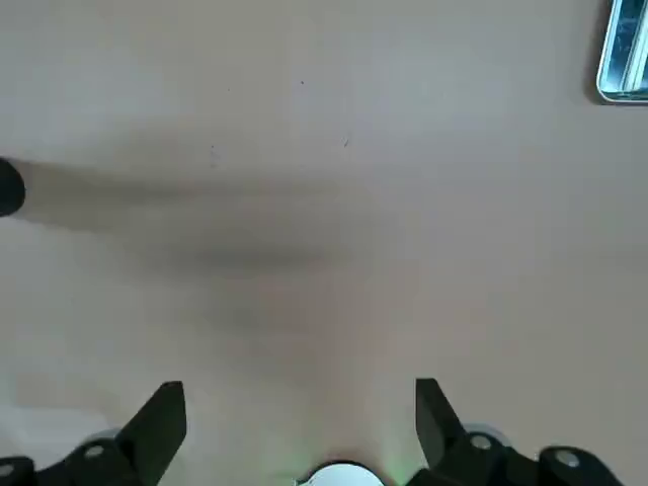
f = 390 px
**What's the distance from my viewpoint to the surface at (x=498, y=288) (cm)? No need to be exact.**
That's 58 centimeters.

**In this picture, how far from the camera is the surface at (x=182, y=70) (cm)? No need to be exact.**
53 centimeters from the camera.

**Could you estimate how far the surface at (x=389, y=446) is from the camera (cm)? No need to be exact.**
The depth is 68 centimeters.

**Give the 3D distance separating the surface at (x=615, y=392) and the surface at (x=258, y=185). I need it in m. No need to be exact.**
~0.64 meters

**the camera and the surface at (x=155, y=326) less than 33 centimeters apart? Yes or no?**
No

